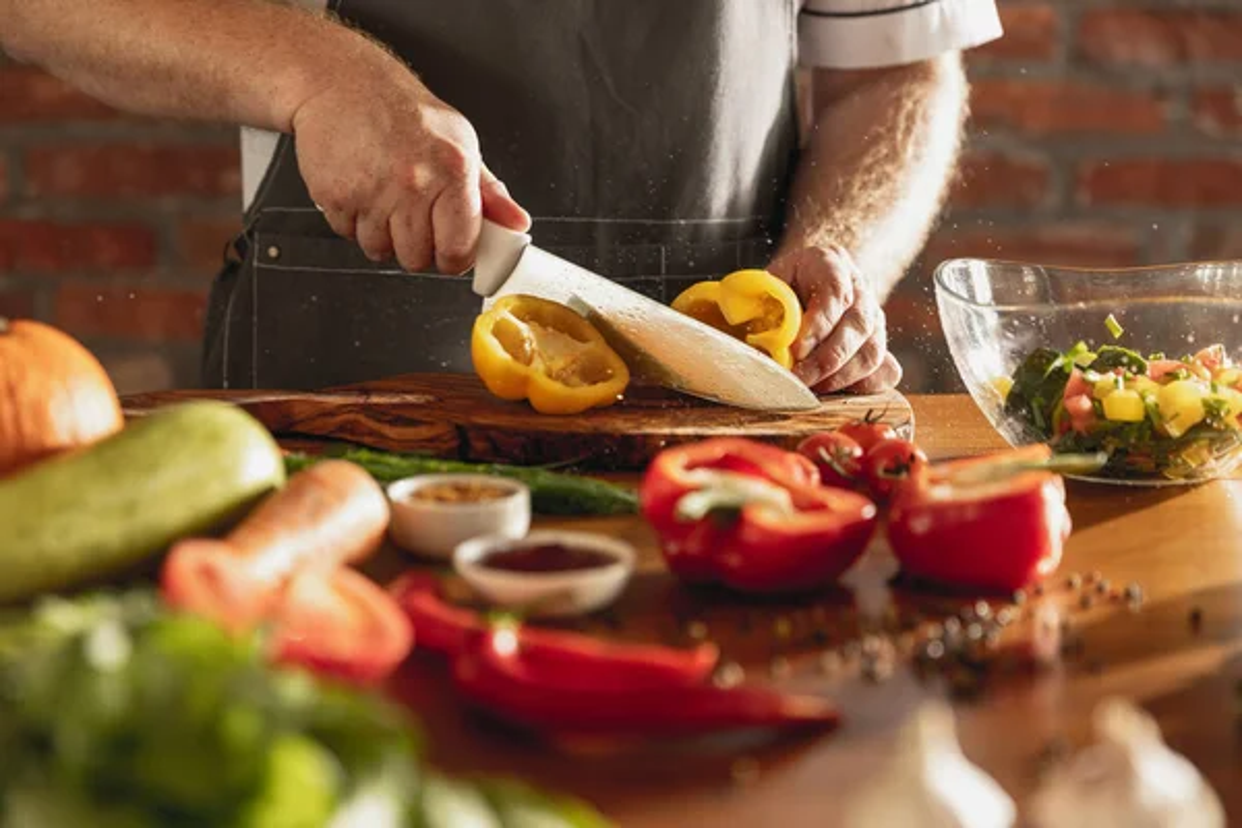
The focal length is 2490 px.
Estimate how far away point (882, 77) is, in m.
1.783
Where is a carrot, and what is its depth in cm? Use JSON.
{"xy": [280, 545], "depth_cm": 99.7}
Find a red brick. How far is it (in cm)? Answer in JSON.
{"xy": [133, 170], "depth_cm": 194.8}
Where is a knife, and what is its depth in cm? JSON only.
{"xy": [640, 328], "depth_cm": 137.4}
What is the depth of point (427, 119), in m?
1.383
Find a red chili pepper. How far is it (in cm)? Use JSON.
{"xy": [619, 700], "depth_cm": 89.6}
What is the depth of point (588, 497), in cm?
118.5
